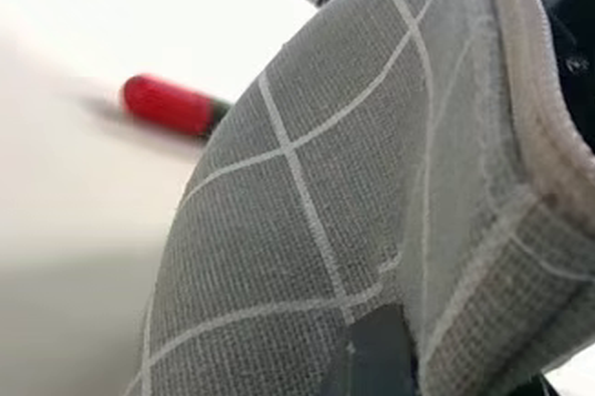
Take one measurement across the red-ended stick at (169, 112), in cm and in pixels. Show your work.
Real size ≈ 1.8 cm
Edges: (163, 130), (178, 87)
Size in pixels = √((178 − 163)² + (130 − 87)²) = 46 px
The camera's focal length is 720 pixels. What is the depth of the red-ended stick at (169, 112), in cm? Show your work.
Depth = focal length × real size ÷ size in pixels = 720 × 1.8 ÷ 46 = 28.2 cm
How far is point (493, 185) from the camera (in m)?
0.06
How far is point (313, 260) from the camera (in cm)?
11.4
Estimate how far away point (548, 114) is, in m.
0.06
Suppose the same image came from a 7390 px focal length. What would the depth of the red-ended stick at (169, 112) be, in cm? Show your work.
Depth = focal length × real size ÷ size in pixels = 7390 × 1.8 ÷ 46 = 289.2 cm
